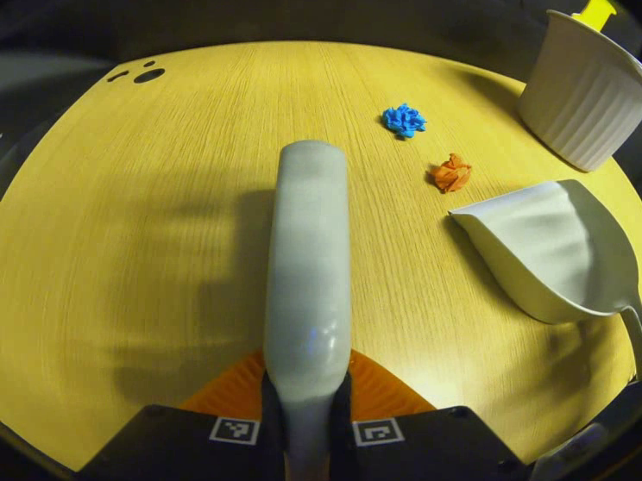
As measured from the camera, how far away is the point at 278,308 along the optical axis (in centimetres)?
11.3

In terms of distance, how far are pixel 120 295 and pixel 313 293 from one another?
16.2cm

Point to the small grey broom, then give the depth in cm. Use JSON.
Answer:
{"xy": [308, 257], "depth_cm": 12.1}

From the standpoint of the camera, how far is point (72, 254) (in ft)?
0.575

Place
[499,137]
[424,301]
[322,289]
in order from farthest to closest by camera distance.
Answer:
[499,137]
[424,301]
[322,289]

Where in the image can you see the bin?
[584, 93]

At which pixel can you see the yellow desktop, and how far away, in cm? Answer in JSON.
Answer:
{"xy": [114, 257], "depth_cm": 18.2}

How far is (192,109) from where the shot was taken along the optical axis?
273 mm

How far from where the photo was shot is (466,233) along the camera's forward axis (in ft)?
0.712

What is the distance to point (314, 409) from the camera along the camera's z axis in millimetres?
96

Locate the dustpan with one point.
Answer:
(550,252)

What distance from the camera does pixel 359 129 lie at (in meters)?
0.263

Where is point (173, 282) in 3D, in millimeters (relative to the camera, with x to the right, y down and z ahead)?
(-107, 36, 179)

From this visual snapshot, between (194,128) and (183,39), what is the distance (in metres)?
0.314

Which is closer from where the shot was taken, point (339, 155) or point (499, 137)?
point (339, 155)

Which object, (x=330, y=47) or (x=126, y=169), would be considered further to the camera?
(x=330, y=47)

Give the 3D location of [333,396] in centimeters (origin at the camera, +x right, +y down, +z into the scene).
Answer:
(0.7, 7.6, 10.1)

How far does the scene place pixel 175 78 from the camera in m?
0.311

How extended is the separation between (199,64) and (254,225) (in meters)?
0.369

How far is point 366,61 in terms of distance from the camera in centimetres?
36.0

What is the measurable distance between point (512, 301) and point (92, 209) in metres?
0.397
